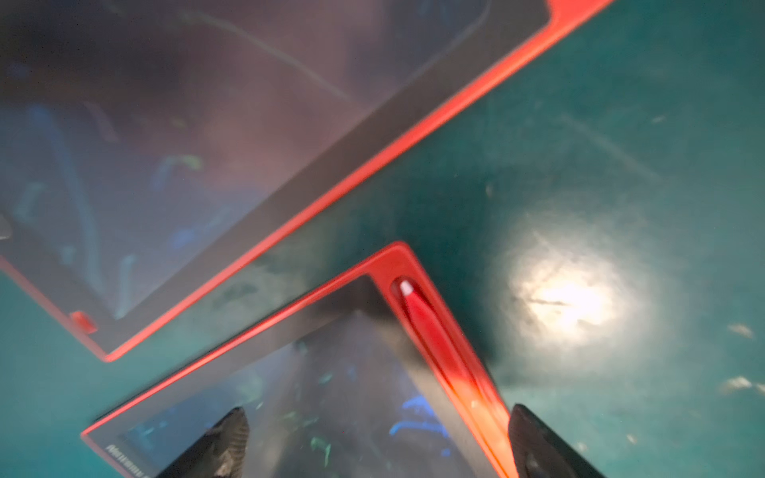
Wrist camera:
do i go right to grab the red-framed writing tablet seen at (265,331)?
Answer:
No.
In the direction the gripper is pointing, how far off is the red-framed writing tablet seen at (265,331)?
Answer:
2.2 centimetres.
